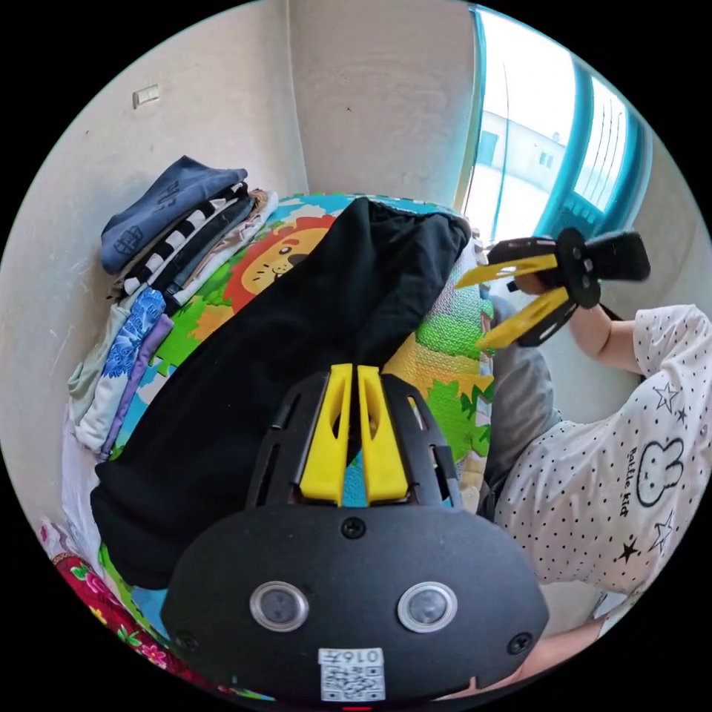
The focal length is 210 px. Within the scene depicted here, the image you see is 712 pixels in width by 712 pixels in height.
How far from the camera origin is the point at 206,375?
9.90 inches

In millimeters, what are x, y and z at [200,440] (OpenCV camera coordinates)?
(-205, 100, 213)

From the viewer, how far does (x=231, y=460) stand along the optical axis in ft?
0.67

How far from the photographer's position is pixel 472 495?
0.18 meters

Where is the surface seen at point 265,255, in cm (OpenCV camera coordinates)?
(-20.1, -23.2, 38.9)

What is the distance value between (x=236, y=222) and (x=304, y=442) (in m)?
0.56

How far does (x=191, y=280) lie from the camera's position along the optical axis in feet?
1.15

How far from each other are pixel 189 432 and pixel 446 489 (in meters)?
0.31

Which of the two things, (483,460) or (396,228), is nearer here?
(483,460)

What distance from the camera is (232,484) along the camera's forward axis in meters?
0.19

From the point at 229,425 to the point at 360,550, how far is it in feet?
0.80

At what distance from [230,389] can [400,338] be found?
0.23 meters

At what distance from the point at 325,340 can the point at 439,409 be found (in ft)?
0.54

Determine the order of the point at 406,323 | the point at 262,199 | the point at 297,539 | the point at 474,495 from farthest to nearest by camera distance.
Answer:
1. the point at 262,199
2. the point at 406,323
3. the point at 474,495
4. the point at 297,539

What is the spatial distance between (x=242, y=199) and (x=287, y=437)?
0.56m

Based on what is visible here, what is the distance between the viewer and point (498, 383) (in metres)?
0.33

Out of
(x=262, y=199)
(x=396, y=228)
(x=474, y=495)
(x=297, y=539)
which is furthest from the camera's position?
(x=262, y=199)

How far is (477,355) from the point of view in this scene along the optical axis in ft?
0.85

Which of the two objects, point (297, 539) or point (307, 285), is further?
point (307, 285)

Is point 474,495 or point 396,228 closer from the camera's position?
point 474,495

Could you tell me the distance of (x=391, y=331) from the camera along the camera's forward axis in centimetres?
26.2

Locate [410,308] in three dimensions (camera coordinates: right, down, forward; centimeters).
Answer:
(7.0, -7.5, 27.2)

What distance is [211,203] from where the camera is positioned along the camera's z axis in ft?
0.96
